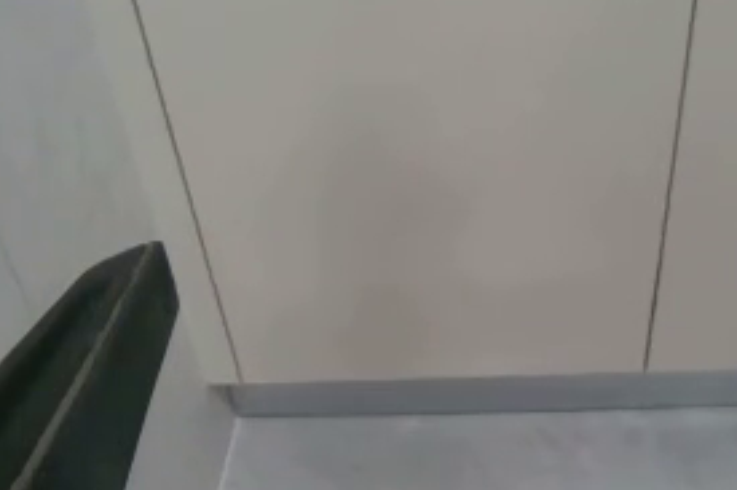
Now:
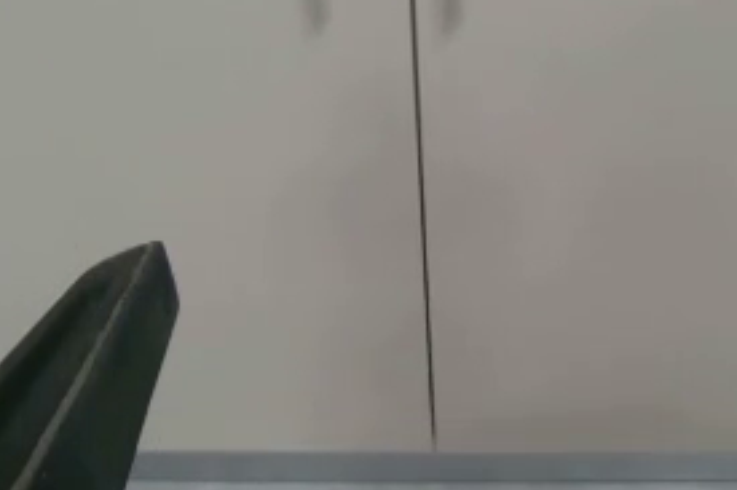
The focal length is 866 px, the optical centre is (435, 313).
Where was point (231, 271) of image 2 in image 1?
[496, 196]
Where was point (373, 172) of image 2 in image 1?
[645, 97]
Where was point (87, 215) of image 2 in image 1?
[374, 143]
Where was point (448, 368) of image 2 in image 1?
[677, 287]
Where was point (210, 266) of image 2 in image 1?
[477, 191]
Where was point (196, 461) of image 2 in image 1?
[407, 394]
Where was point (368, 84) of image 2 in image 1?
[656, 13]
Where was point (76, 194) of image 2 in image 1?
[368, 123]
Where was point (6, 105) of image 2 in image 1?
[323, 38]
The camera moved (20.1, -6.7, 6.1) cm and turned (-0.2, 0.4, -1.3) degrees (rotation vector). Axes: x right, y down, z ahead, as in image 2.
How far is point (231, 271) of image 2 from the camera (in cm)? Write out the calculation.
In image 1: (496, 196)
Lens distortion: small
Corrected for the turn = (496, 196) rotated by (0.2, -0.4, 1.3) degrees = (493, 194)
Disparity in x = 493 - 231 = 262 px
Pixels from centre = 493 - 435 = 58 px
Depth = (focal length * move right - pixels from centre * move ahead) / disparity = (866 * 20.1 - 58 * 6.1) / 262 = (17406.6 - 353.8) / 262 = 17052.8 / 262 = 65.1 cm
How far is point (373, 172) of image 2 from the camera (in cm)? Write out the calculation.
In image 1: (645, 97)
Lens distortion: small
Corrected for the turn = (645, 97) rotated by (0.2, -0.4, 1.3) degrees = (644, 99)
Disparity in x = 644 - 373 = 271 px
Pixels from centre = 644 - 435 = 209 px
Depth = (focal length * move right - pixels from centre * move ahead) / disparity = (866 * 20.1 - 209 * 6.1) / 271 = (17406.6 - 1274.9) / 271 = 16131.7 / 271 = 59.5 cm
